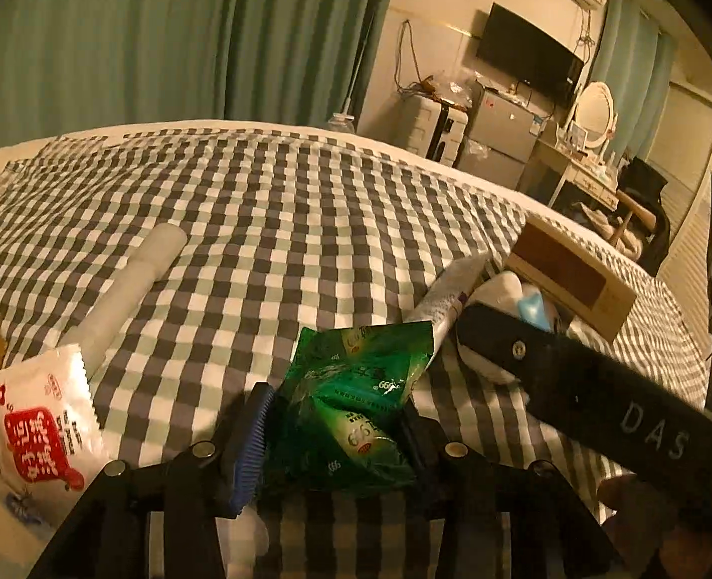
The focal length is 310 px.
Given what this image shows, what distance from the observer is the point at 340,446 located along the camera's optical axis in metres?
0.078

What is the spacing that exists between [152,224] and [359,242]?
0.136 metres

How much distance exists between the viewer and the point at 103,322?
10.8cm

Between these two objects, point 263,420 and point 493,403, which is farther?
point 493,403

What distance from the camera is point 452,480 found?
63mm

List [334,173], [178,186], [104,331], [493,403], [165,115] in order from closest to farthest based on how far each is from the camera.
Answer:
[104,331] → [493,403] → [178,186] → [334,173] → [165,115]

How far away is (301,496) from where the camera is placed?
0.089m

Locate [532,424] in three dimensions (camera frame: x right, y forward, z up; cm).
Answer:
(9.4, 13.0, -6.8)

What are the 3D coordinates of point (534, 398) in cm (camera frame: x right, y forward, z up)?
(5.9, 8.4, -3.4)

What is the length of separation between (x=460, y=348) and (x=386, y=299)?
0.159 ft

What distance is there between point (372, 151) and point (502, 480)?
0.301 metres

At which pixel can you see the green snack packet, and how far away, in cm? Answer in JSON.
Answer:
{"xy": [352, 397], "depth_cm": 8.6}

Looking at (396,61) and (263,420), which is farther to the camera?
(396,61)

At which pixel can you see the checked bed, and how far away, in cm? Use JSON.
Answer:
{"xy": [292, 231], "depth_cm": 18.8}

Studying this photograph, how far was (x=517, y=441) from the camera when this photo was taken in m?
0.122

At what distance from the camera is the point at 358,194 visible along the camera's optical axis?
23.4 centimetres

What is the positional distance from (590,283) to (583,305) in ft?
0.037

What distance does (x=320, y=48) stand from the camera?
4.477ft

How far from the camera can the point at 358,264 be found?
0.179 m
